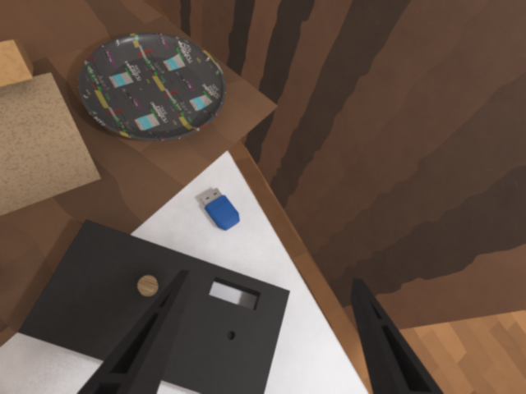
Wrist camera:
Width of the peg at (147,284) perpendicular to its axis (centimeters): 1.3 centimetres
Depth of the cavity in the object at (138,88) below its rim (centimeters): 1.4 centimetres
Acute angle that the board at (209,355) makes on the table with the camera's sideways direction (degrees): 17 degrees
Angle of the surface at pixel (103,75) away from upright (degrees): 59 degrees
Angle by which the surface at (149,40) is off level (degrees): 42 degrees
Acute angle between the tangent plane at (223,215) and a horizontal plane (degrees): 0 degrees
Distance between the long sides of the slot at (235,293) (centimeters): 1.4 centimetres
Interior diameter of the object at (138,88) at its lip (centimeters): 13.0 centimetres
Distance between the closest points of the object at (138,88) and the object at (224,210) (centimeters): 5.4 centimetres
